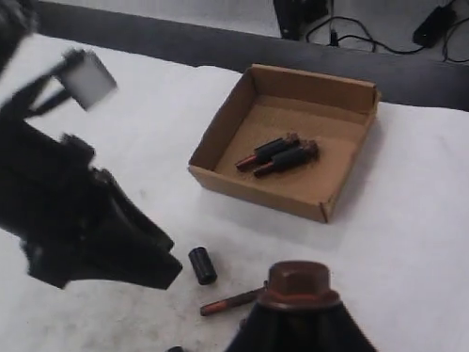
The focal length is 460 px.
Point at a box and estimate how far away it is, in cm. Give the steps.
Location: (347, 94)
Edge pixels: (216, 115), (357, 156)
Apparent span = √((357 - 216)² + (156 - 115)²) = 147 px
Actual span ≈ 16.3 cm
Depth = focal length · actual span / apparent span = 460 · 16.3 / 147 = 51.0 cm
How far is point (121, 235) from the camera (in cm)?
29.5
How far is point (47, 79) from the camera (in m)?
0.261
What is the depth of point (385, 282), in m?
0.417
